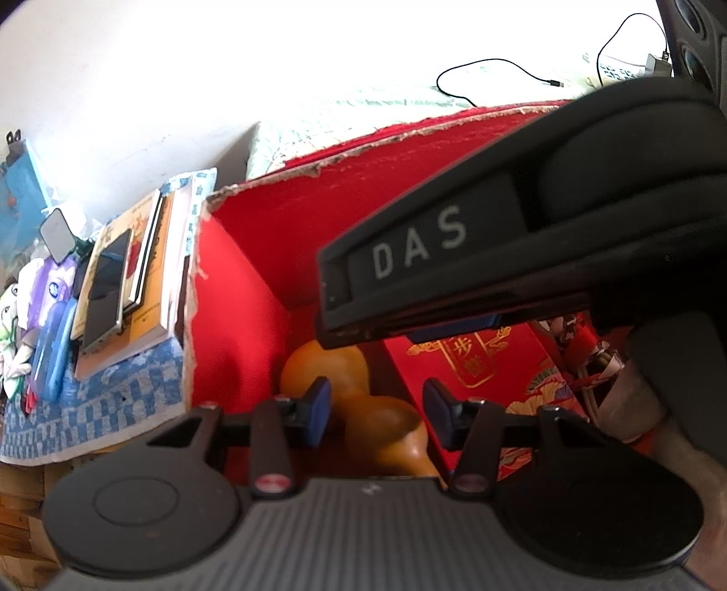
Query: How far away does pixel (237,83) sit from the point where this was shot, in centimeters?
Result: 42.2
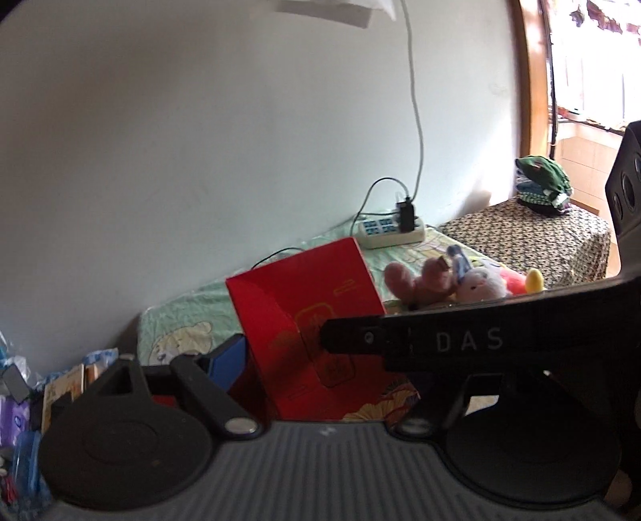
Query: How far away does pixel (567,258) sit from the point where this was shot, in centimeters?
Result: 73.8
